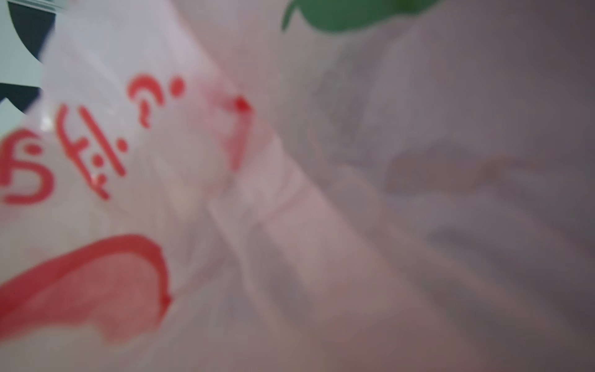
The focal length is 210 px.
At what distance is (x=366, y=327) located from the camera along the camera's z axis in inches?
3.34

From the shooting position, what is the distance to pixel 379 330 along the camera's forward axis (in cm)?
7.4

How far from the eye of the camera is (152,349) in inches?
6.08

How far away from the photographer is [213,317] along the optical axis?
5.17 inches

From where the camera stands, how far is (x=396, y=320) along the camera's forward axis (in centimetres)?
9.4

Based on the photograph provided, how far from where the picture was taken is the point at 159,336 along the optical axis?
15.6cm

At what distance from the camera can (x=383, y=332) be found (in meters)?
0.071
